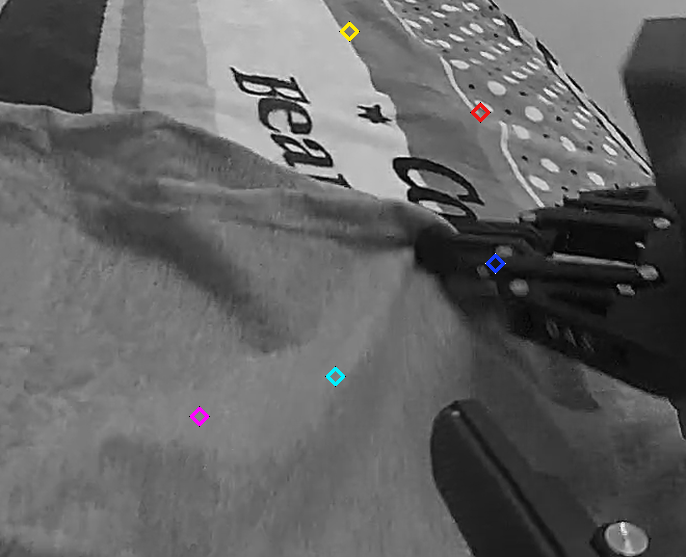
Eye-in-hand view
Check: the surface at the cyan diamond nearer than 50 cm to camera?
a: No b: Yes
b
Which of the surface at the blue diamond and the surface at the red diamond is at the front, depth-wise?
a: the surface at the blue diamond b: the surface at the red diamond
a
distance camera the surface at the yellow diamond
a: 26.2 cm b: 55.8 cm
b
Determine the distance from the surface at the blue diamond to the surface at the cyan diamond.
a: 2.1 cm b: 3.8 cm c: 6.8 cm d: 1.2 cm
c
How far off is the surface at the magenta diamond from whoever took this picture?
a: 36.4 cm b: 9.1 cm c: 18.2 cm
c
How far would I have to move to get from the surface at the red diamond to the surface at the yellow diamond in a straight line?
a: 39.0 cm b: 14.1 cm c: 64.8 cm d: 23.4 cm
b
